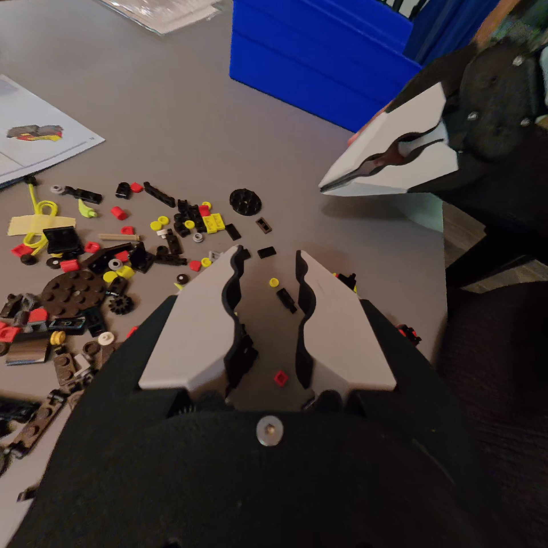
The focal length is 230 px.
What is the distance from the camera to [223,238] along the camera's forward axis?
203 millimetres

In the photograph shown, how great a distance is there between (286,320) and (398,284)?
0.14 meters

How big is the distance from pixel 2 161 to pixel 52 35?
19.3 cm

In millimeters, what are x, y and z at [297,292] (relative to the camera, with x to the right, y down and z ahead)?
(21, 17, 203)

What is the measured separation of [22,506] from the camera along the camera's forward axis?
10.4 cm

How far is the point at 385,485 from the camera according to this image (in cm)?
4.3

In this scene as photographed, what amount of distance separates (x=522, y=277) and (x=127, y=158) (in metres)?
2.42

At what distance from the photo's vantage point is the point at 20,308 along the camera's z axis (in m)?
0.14

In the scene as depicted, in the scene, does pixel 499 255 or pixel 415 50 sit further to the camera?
pixel 415 50

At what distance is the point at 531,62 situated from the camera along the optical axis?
6.17 inches

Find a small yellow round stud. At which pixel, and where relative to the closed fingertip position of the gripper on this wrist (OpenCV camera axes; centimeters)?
(273, 282), offset (0.0, 2.2, 4.6)

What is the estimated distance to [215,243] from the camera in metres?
0.20

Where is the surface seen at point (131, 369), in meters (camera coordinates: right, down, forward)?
(-0.041, 0.028, 0.067)

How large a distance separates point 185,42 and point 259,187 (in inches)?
10.72

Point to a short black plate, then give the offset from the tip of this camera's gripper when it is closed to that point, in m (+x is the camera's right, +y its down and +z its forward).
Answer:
(286, 300), offset (0.011, 0.036, 0.038)

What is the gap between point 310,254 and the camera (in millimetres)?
228

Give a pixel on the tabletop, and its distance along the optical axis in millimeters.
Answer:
(166, 98), 260 millimeters

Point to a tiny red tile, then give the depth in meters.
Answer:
[280, 378], 0.165 meters

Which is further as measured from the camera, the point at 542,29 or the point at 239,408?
the point at 542,29

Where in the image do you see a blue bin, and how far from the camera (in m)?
(311, 56), 0.288 m

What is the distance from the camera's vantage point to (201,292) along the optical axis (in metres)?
0.10

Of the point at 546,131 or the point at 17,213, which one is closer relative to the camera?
the point at 17,213
